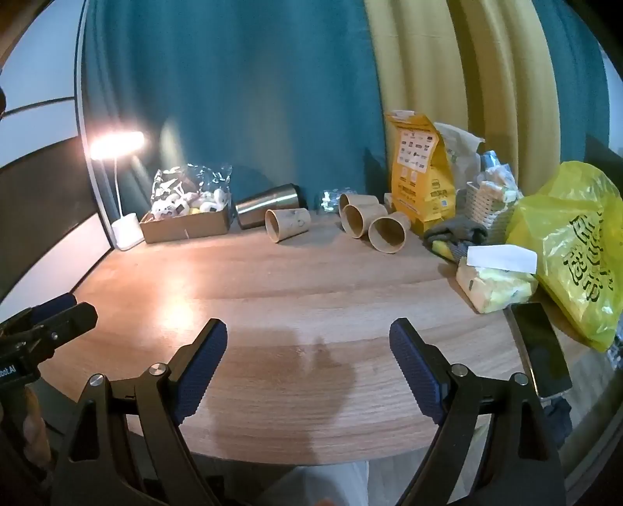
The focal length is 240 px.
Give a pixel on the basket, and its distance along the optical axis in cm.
(487,210), 36.1 centimetres

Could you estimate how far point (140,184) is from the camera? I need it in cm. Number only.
55.2

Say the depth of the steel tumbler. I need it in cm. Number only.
55.8

